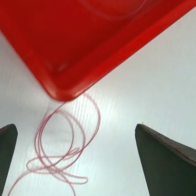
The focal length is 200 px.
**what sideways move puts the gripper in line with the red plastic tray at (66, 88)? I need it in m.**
left: 0.003m

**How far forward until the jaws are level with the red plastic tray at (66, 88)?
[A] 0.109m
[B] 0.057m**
B

